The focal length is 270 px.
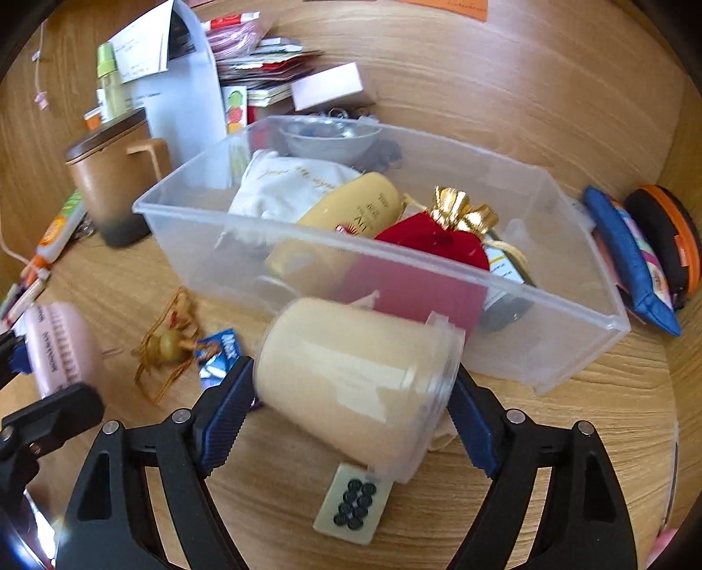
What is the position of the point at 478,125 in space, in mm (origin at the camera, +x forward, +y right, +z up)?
(246, 154, 194)

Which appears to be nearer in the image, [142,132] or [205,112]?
[142,132]

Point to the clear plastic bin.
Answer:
(571,354)

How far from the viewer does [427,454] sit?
0.364 feet

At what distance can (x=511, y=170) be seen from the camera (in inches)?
6.97

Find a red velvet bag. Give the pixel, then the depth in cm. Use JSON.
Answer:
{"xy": [434, 244], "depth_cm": 13.4}

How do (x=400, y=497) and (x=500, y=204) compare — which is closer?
(x=400, y=497)

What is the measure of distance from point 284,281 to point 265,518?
11.4 cm

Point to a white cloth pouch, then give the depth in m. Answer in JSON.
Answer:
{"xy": [290, 184], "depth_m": 0.172}

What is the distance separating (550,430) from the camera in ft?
0.19

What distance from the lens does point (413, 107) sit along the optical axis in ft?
0.84

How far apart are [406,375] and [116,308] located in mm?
208

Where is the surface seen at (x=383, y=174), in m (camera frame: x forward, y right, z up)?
(0.227, 0.033, 0.106)

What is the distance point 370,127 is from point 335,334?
0.18m

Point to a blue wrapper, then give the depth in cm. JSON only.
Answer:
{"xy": [219, 357], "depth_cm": 13.0}

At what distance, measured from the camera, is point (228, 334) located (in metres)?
0.14

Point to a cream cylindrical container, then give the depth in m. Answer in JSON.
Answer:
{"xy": [357, 376], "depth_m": 0.077}

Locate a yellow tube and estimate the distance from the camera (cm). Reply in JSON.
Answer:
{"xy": [355, 201], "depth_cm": 15.9}

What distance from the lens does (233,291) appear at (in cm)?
14.8

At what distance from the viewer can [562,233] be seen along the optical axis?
136 millimetres

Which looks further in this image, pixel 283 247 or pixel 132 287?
pixel 132 287

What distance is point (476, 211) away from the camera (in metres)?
0.13

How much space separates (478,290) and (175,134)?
0.32 m
